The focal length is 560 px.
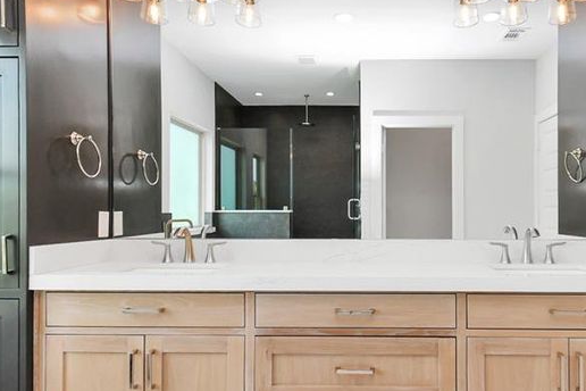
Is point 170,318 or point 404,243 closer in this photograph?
point 170,318

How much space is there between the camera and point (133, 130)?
2620 mm

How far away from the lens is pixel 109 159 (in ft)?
8.22

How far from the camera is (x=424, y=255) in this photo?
2.44m

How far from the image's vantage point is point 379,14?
2479 millimetres

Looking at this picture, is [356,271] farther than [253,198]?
No

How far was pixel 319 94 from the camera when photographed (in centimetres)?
257

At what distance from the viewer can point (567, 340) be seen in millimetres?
1807

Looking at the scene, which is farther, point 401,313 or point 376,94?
point 376,94

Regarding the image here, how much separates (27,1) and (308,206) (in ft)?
4.28

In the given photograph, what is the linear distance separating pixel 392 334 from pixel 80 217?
1.29m

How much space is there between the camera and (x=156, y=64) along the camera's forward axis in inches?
104

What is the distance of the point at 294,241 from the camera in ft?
8.39

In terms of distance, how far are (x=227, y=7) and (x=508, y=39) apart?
1240mm

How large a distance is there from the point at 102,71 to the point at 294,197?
0.97 meters

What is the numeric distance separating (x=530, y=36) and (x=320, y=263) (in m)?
1.35

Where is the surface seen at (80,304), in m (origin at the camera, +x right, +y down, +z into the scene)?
(-0.73, 0.37, 2.03)

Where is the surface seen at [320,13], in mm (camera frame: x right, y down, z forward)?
(130, -812, 2517)

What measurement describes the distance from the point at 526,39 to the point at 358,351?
59.9 inches

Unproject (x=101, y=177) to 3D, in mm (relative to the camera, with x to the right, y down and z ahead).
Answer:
(-791, -73, 2454)

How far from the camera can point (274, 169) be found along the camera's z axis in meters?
2.59
